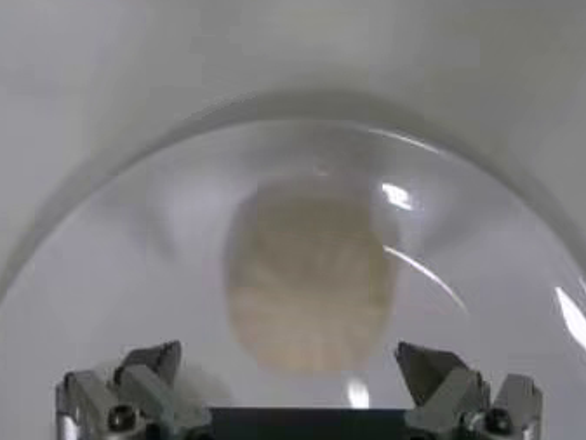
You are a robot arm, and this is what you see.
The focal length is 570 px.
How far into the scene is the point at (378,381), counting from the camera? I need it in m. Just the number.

0.285

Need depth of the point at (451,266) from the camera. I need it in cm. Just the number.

28.5

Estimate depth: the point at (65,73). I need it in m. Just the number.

0.279

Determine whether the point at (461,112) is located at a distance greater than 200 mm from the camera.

yes

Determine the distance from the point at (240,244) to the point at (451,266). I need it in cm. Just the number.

10.4

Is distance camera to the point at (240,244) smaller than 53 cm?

yes

